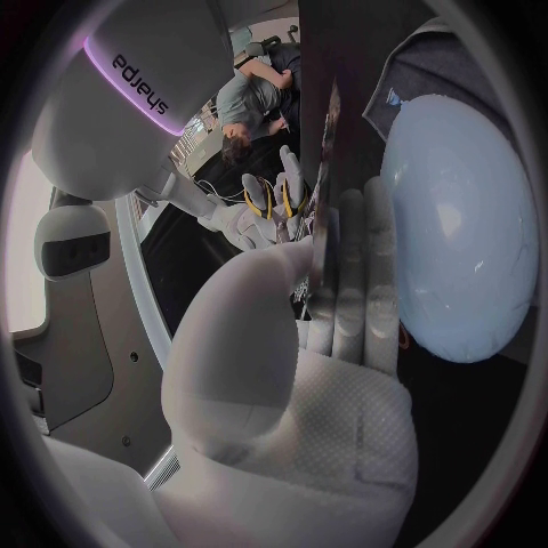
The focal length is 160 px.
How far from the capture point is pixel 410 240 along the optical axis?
8.6 cm

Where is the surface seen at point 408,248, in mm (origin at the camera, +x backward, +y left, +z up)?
(-89, -98, 17)

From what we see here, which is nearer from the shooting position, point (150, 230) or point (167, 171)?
point (167, 171)

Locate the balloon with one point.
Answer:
(457, 244)

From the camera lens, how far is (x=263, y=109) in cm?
84.9

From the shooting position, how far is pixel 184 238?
4.785 ft

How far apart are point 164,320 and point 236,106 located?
1.80 meters

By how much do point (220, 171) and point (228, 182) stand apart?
154mm

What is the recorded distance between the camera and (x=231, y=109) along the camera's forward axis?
2.336ft

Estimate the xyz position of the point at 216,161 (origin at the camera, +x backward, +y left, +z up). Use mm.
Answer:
(-1411, 649, 991)

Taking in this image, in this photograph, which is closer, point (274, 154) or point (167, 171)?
point (167, 171)

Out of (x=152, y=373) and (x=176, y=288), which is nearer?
(x=152, y=373)

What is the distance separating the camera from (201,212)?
450 millimetres

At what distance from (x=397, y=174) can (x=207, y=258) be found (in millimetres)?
1537

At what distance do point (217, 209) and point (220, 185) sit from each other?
115.7 centimetres

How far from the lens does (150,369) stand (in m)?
1.04

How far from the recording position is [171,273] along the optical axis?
147.5 centimetres

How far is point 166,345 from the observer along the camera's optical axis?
1.32 metres
